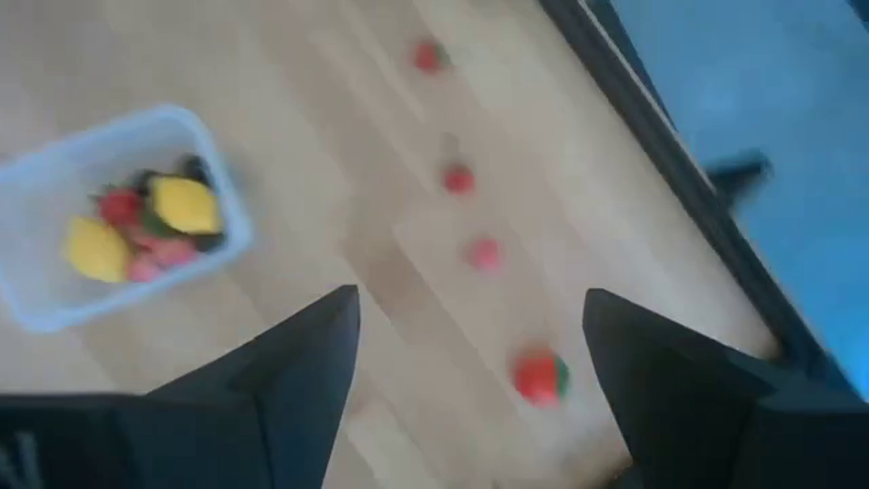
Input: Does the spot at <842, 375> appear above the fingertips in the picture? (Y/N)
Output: N
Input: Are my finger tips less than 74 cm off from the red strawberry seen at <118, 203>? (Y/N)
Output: Y
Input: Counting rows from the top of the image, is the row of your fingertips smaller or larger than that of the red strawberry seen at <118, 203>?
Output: larger
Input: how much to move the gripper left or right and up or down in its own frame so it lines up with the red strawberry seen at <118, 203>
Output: left 28.6 cm / down 4.3 cm
